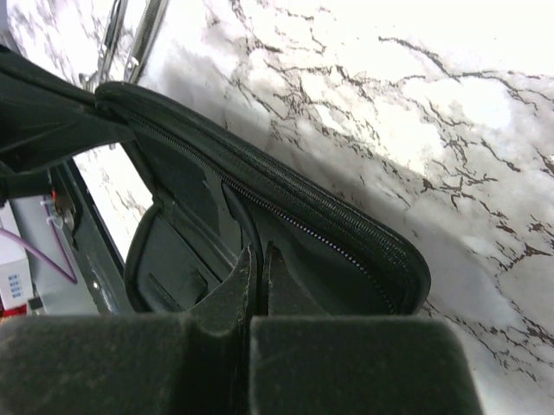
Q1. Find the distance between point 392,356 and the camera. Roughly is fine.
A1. 32 millimetres

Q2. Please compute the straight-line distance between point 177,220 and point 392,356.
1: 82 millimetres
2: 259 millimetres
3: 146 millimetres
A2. 2

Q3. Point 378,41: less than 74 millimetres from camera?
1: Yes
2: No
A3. 2

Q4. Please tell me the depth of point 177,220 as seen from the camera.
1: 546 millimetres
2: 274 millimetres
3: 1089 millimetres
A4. 2

